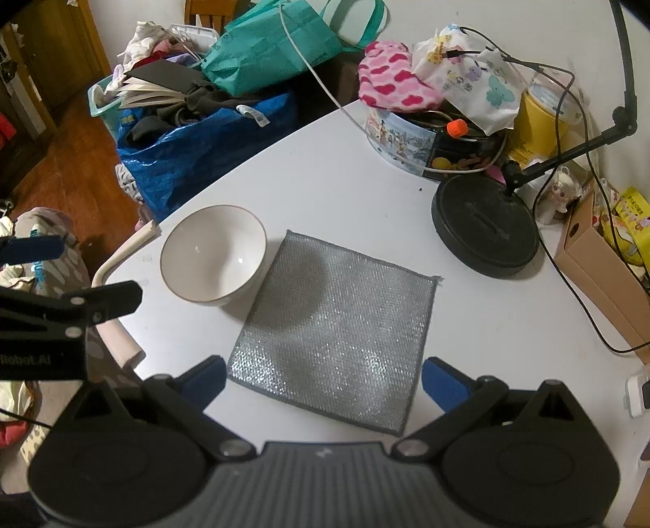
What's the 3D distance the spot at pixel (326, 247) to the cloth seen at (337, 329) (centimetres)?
Close to 10.1 cm.
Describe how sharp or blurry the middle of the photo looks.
Mostly sharp and clear
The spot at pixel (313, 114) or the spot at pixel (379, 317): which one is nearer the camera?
Should be the spot at pixel (379, 317).
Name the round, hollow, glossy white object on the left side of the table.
A white bowl
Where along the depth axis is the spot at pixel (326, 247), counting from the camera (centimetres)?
Looks like 36.0 cm.
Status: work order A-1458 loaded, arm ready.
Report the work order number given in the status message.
The work order number is A-1458.
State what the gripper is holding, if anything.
The gripper does not appear to be holding anything.
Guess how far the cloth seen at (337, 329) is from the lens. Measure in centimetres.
31.5 cm.
